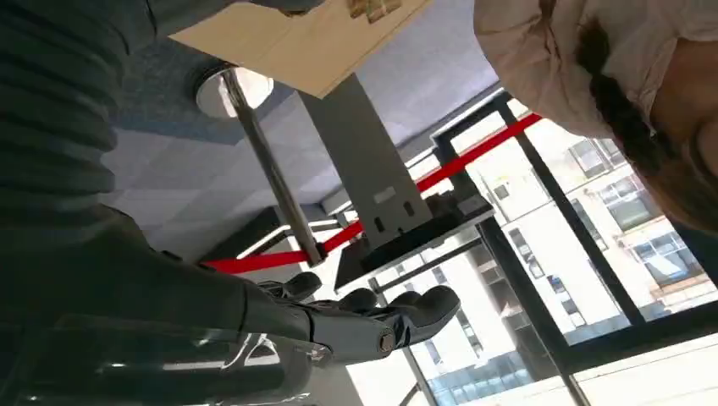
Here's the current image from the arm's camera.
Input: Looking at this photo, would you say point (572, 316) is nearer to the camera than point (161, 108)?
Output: no
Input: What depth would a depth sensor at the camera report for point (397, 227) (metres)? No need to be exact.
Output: about 1.1 m
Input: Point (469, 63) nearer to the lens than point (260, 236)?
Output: yes
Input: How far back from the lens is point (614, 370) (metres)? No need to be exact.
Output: about 2.7 m
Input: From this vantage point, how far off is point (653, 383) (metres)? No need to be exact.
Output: about 2.6 m
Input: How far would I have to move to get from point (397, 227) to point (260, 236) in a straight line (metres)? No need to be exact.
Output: about 2.5 m
